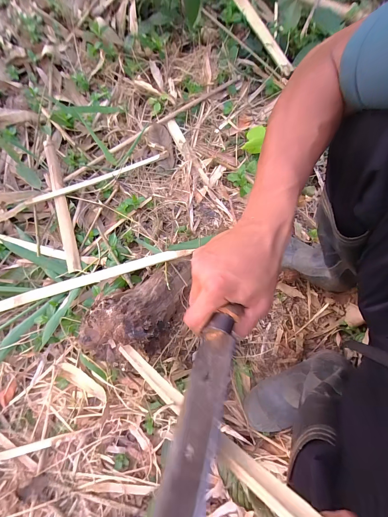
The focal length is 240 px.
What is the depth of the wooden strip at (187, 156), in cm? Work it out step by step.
Endpoints: (169, 120), (208, 187)
Physical size ≈ 23.3 cm
Apparent size = √((208 - 169)² + (187 - 120)²) = 78 px
Distance from the camera = focal length × physical size / apparent size = 240 × 23.3 / 78 = 71.7 cm
